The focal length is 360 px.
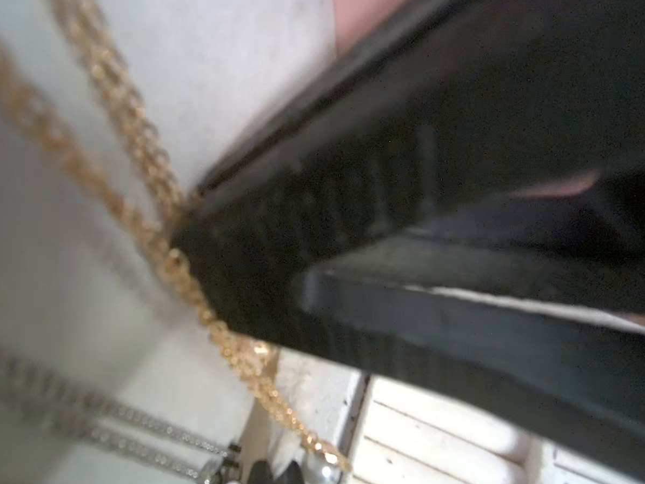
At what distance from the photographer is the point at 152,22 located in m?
0.051

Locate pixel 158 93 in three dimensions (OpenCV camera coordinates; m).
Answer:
(-0.027, -0.022, 0.056)

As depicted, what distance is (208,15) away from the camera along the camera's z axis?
0.198 ft

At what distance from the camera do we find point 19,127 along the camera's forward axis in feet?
0.131

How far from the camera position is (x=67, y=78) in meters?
0.043

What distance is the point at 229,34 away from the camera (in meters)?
0.066

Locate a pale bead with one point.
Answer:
(322,472)

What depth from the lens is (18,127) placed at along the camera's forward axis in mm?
40

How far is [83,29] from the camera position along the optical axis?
0.043 metres

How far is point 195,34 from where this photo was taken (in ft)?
0.193
